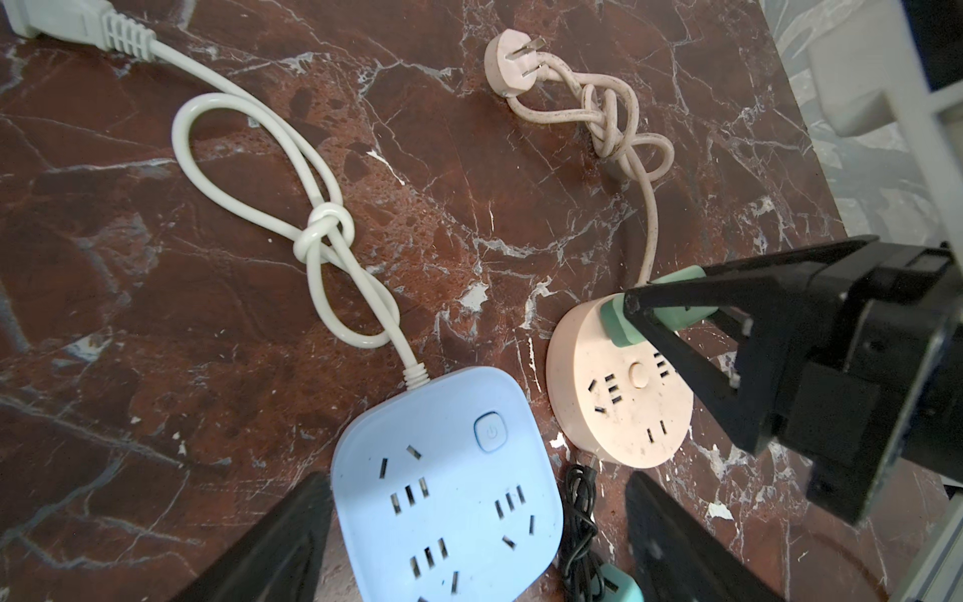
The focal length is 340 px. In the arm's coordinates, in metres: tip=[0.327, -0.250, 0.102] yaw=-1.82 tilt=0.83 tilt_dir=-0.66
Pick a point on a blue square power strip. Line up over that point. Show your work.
Blue square power strip: pixel (443, 479)
Spot straight below the gripper: (419, 462)
Gap right in the picture: about 0.010 m
Gap up in the picture: about -0.008 m
Picture right, in the arm's axes = (cos(yaw), sin(yaw)) = (cos(-1.82), sin(-1.82)) = (-0.247, -0.969)
Picture up, in the arm's axes = (-sin(yaw), cos(yaw)) = (0.969, -0.247)
Move = gap right * picture right + gap up * picture up = 0.010 * (-0.247, -0.969) + (-0.008) * (0.969, -0.247) = (-0.010, -0.008) m
Goal = tip + move = (0.327, -0.250) + (-0.010, -0.008) = (0.317, -0.258) m
Length of the move = sqrt((-0.010)^2 + (-0.008)^2) = 0.013 m
Lined up before the move (within 0.02 m)? 0.013 < 0.02, so yes
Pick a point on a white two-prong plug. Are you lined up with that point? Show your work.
White two-prong plug: pixel (513, 65)
Spot straight below the gripper: (419, 462)
Gap right in the picture: about 0.052 m
Gap up in the picture: about 0.226 m
Picture right, in the arm's axes = (cos(yaw), sin(yaw)) = (cos(-1.82), sin(-1.82)) = (-0.247, -0.969)
Picture up, in the arm's axes = (-sin(yaw), cos(yaw)) = (0.969, -0.247)
Move = gap right * picture right + gap up * picture up = 0.052 * (-0.247, -0.969) + 0.226 * (0.969, -0.247) = (0.206, -0.106) m
Goal = tip + move = (0.327, -0.250) + (0.206, -0.106) = (0.533, -0.356) m
Length of the move = sqrt(0.206^2 + (-0.106)^2) = 0.232 m
Lined up (within 0.02 m)? 0.232 >= 0.02, so no
